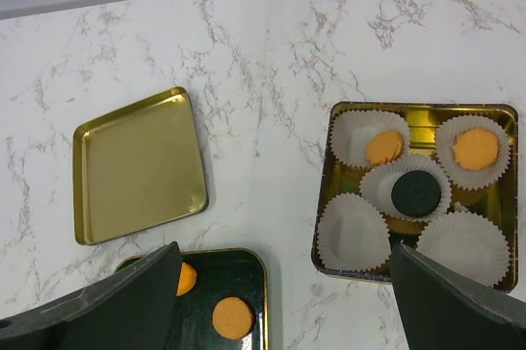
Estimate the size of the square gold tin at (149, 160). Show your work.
Physical size ~ 17.5 cm
Endpoints: (73, 184), (199, 146)
Apparent size = sqrt((199 - 73)**2 + (184 - 146)**2) = 132 px
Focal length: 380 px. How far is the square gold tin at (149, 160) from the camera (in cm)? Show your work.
Distance from the camera = focal length * physical size / apparent size = 380 * 17.5 / 132 = 50.4 cm
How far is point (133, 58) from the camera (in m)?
0.538
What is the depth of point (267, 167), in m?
0.436
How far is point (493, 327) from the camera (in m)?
0.075
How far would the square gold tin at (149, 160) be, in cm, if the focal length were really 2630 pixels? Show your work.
Distance from the camera = focal length * physical size / apparent size = 2630 * 17.5 / 132 = 348.7 cm
